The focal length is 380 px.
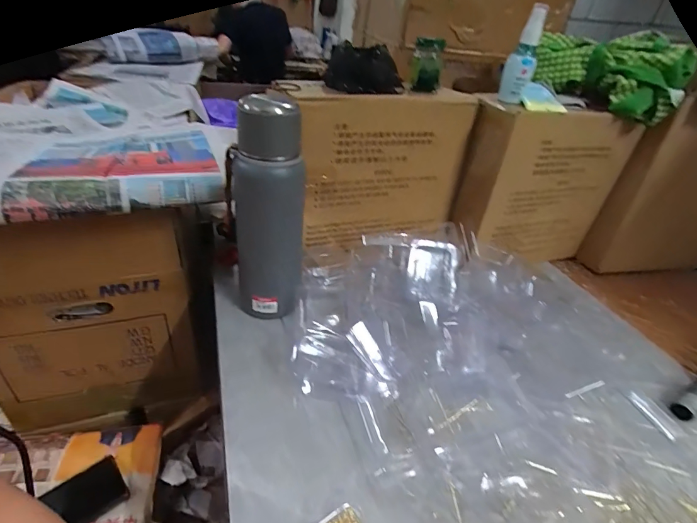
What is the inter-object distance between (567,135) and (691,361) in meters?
0.37

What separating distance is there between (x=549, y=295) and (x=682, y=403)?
0.21 meters

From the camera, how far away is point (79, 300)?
1.902ft

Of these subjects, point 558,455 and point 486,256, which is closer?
point 558,455

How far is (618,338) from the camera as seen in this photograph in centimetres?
55.3

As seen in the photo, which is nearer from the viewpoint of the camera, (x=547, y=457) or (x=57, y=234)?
(x=547, y=457)

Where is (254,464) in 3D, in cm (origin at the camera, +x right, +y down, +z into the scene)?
(-8.8, 19.0, 35.7)

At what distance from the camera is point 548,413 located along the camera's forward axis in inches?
16.48

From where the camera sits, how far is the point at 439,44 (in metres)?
0.52

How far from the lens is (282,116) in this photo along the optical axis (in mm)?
376

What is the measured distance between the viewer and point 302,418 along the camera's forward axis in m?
0.40

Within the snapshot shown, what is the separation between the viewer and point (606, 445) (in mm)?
403

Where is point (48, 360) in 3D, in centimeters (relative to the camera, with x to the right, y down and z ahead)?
(-49.6, 16.3, 62.4)

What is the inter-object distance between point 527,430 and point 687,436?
0.20 m

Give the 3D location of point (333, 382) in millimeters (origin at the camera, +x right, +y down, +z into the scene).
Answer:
(-17, 137, 432)

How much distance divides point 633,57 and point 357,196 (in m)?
0.44

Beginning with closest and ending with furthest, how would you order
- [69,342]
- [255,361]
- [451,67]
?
1. [255,361]
2. [69,342]
3. [451,67]

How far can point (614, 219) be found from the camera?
67.5 centimetres

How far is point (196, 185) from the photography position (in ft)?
1.54

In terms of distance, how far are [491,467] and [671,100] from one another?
1.821 ft

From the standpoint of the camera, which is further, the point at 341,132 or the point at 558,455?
the point at 341,132

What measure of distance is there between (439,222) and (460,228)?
0.04m

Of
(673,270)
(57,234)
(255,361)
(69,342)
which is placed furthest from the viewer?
(673,270)
